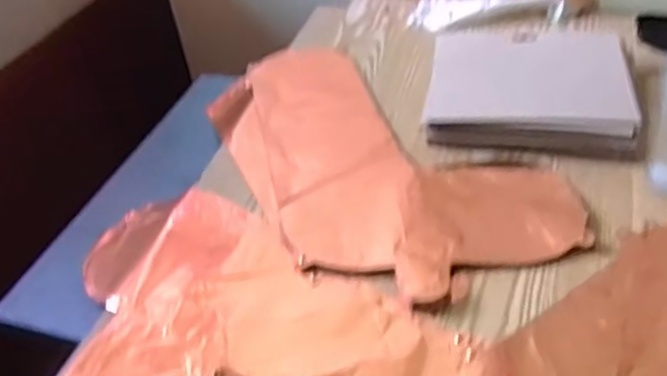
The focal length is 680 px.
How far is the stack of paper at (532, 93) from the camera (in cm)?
69.5
